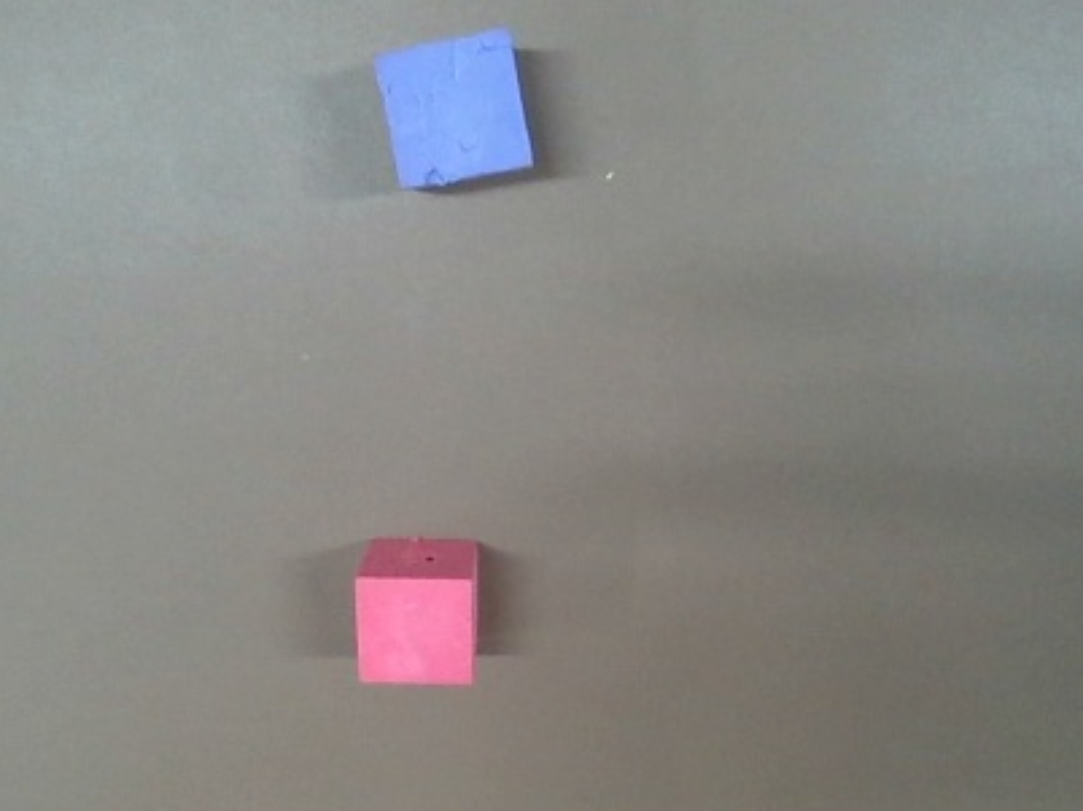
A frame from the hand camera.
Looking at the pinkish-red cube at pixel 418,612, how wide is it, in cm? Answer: I'd estimate 6.2 cm.
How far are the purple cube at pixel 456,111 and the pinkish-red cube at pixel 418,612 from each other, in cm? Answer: About 24.2 cm, straight-line.
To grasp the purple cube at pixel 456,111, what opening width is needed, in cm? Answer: Approximately 6.1 cm.
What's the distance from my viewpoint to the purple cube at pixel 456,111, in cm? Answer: Roughly 46.6 cm.
